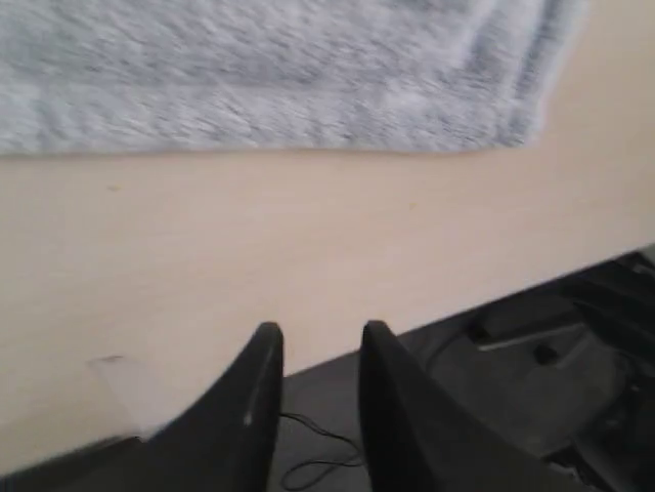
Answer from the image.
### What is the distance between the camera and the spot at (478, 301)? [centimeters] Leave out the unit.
27.0

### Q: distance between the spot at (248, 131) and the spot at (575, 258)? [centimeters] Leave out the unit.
20.0

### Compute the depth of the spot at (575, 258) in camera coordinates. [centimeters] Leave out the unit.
27.7

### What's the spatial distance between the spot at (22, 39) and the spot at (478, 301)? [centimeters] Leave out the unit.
22.9

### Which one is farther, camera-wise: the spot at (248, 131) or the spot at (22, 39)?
spot at (248, 131)

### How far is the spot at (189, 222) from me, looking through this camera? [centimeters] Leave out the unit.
19.0

